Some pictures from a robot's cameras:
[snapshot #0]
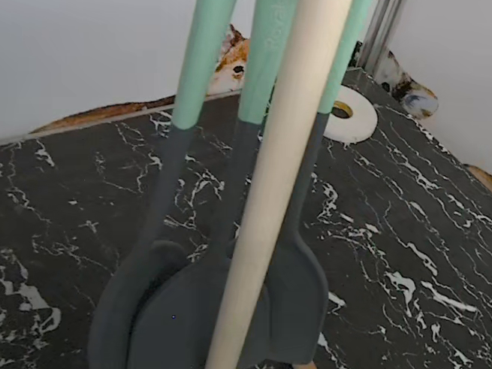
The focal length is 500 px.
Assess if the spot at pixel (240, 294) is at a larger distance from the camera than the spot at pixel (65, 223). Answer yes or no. No
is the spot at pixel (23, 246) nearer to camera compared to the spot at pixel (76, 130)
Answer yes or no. Yes
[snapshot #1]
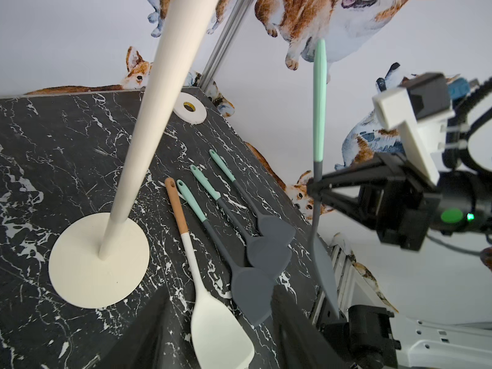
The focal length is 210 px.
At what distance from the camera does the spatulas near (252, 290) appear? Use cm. 41.4 cm
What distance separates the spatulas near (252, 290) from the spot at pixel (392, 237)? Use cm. 27.5 cm
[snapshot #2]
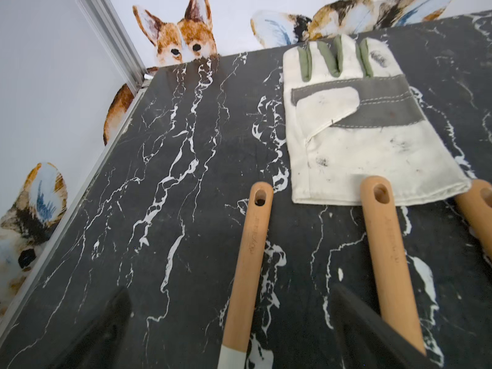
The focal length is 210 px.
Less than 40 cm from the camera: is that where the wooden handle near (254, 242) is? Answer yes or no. Yes
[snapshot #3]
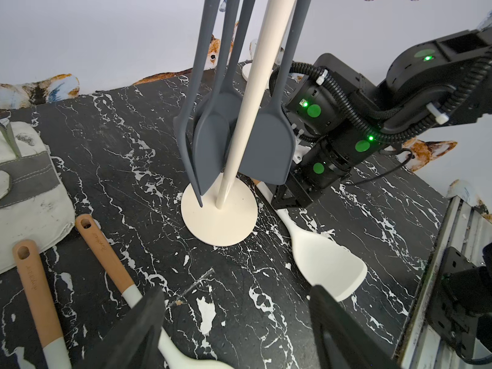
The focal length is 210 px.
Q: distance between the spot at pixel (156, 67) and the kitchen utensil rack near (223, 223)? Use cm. 43.1 cm
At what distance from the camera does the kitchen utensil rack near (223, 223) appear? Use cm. 35.3 cm
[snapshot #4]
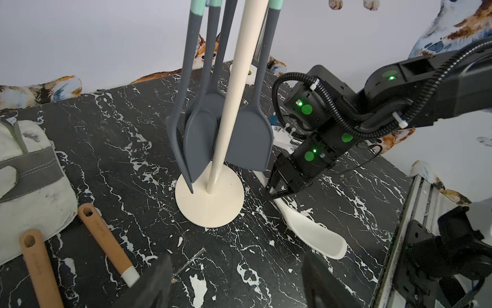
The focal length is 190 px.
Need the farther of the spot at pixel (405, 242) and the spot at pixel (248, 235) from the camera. The spot at pixel (405, 242)
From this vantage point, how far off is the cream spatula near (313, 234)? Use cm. 35.6 cm
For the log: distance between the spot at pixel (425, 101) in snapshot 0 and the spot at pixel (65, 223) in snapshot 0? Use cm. 57.3 cm
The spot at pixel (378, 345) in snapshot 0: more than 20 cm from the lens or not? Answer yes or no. Yes
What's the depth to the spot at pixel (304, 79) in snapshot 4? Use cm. 25.6 cm
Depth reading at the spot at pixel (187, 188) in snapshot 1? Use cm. 45.8 cm
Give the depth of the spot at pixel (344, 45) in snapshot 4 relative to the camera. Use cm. 62.7 cm
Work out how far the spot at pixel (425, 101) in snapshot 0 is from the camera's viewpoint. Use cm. 84.1 cm
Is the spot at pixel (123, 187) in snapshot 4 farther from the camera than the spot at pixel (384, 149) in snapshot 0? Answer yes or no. No
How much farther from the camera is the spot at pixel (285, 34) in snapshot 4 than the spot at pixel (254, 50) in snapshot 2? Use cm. 36.1 cm
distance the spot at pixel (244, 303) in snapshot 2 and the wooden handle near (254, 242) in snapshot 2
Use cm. 4.0 cm
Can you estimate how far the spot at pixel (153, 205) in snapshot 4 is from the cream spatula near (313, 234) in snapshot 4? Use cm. 29.8 cm
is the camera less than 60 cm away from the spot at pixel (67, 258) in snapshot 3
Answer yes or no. Yes
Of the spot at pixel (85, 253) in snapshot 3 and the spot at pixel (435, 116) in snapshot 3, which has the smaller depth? The spot at pixel (435, 116) in snapshot 3
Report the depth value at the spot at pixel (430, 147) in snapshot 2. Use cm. 19.0 cm
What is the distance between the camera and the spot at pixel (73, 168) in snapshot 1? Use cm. 33.8 cm
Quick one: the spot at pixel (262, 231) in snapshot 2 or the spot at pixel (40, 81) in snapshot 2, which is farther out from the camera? The spot at pixel (40, 81) in snapshot 2
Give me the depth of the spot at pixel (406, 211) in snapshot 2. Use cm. 17.6 cm
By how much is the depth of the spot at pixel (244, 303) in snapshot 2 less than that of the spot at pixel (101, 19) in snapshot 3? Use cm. 23.6 cm
